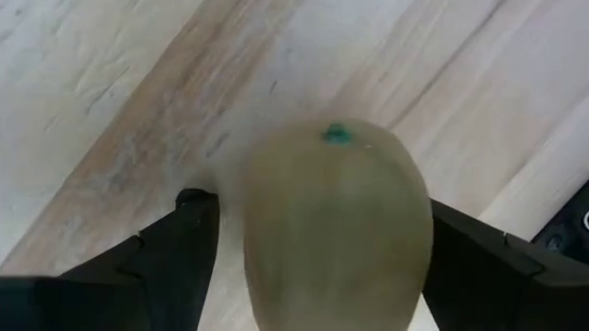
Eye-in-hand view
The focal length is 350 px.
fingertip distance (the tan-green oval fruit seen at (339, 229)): 1.4 inches
